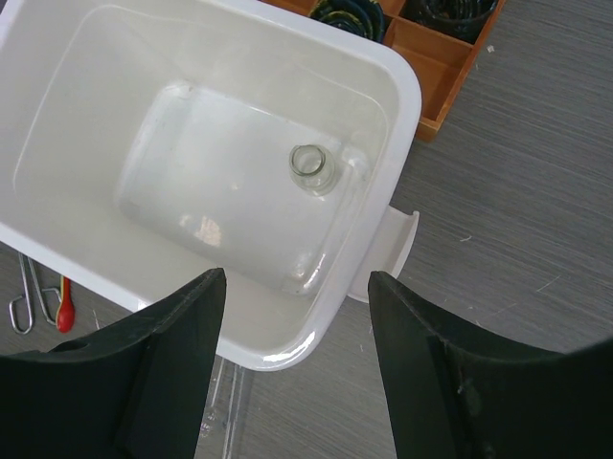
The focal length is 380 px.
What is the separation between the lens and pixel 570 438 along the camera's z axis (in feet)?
0.145

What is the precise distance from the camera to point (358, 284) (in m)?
0.272

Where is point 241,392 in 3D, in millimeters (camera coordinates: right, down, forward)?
(-68, 180, 425)

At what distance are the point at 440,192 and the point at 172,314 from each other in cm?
36.5

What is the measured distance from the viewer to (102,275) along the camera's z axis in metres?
0.267

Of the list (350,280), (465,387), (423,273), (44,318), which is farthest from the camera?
(44,318)

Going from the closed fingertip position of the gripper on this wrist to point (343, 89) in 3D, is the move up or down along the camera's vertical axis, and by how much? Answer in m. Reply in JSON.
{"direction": "up", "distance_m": 0.133}

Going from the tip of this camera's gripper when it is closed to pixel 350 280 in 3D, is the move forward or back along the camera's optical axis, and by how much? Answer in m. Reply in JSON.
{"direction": "forward", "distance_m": 0.090}

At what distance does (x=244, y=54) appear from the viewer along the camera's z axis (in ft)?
1.043

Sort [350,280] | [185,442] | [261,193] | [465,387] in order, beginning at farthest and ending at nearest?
[261,193] → [350,280] → [185,442] → [465,387]

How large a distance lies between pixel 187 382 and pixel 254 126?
378mm

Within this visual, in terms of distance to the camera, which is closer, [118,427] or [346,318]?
[118,427]

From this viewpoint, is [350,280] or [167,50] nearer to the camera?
[350,280]

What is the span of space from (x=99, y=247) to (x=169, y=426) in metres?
0.299

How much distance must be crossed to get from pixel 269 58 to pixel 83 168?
245mm

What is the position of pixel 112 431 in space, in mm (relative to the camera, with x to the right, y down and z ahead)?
(-34, 36, 67)

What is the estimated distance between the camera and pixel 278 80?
1.126ft

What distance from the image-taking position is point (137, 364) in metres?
0.073

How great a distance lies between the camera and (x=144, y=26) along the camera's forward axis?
0.349 meters

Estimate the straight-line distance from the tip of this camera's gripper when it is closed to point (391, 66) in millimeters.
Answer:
168

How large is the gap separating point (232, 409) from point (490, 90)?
456 mm

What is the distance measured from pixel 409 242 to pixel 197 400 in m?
0.205

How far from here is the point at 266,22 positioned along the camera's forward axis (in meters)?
0.259

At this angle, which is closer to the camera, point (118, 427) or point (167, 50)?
point (118, 427)

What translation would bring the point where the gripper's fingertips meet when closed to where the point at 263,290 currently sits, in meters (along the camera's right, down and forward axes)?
(-0.040, 0.046, 0.275)

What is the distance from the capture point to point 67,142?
376 mm

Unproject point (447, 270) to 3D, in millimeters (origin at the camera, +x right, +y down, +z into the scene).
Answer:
(156, 39, 399)
